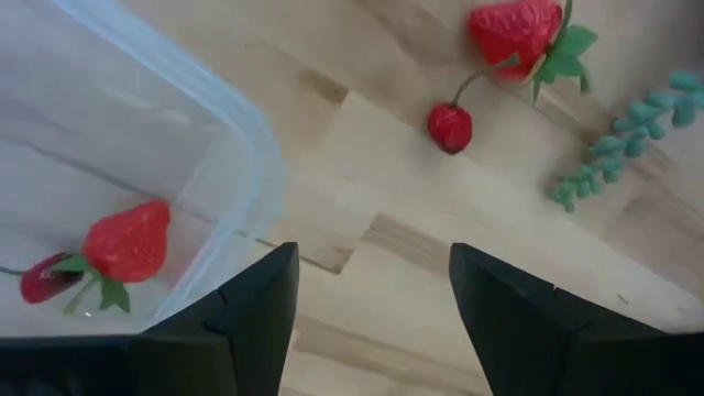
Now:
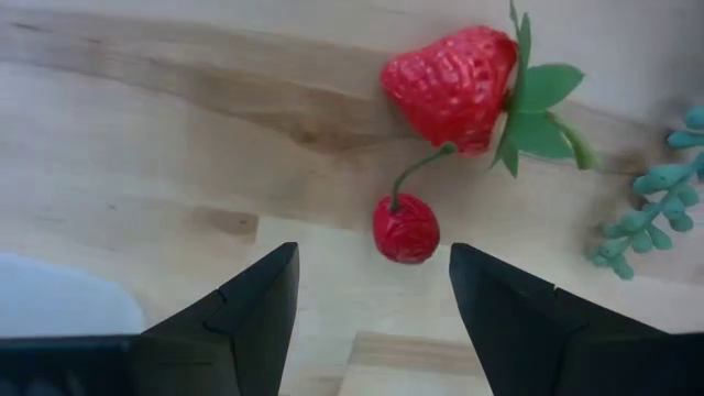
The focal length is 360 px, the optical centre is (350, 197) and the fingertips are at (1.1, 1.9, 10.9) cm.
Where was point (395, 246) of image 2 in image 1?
[446, 132]
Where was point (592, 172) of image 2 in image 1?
[567, 131]
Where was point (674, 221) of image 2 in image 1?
[607, 176]
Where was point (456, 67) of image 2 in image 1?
[533, 12]
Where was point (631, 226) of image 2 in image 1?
[581, 174]
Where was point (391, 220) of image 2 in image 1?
[449, 112]
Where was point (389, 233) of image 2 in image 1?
[445, 121]
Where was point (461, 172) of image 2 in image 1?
[491, 105]
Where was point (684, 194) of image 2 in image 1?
[617, 158]
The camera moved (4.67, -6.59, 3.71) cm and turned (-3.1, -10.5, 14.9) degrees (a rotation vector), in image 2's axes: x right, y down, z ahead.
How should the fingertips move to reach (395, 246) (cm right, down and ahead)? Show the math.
Match in image 1: (446, 132)
Lens distortion: small
With the camera's turn undone = (446, 132) rotated by (3.1, 10.5, -14.9) degrees = (497, 74)
Disparity in y = 74 − 246 = -172 px
Pixels from centre = 74 − 197 = -123 px
Depth = (focal length × move down − pixels from centre × move ahead) / disparity = (360 × (-6.59) − (-123) × 3.71) / (-172) = (-2372.4 − (-456.33)) / (-172) = -1916.07 / (-172) = 11.1 cm
Right of the camera = (x − centre x) × depth / focal length = (395 − 350) × 11.1 / 360 = 1.4 cm
Down from the camera = (y − centre y) × depth / focal length = (246 − 197) × 11.1 / 360 = 1.5 cm
Offset = (right, down, depth) − fingertips = (1.4, 1.5, 11.1) − (1.1, 1.9, 10.9) = (0.3, -0.4, 0.2) cm
If I closed now, would that point be between the fingertips? yes
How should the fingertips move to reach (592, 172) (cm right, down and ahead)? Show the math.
Match in image 1: (567, 131)
Lens distortion: small
With the camera's turn undone = (567, 131) rotated by (3.1, 10.5, -14.9) degrees = (641, 28)
Disparity in y = 28 − 172 = -144 px
Pixels from centre = 28 − 197 = -169 px
Depth = (focal length × move down − pixels from centre × move ahead) / disparity = (360 × (-6.59) − (-169) × 3.71) / (-144) = (-2372.4 − (-626.99)) / (-144) = -1745.41 / (-144) = 12.1 cm
Right of the camera = (x − centre x) × depth / focal length = (592 − 350) × 12.1 / 360 = 8.1 cm
Down from the camera = (y − centre y) × depth / focal length = (172 − 197) × 12.1 / 360 = -0.8 cm
Offset = (right, down, depth) − fingertips = (8.1, -0.8, 12.1) − (1.1, 1.9, 10.9) = (7.0, -2.7, 1.2) cm
If I closed now, would that point be between the fingertips? no
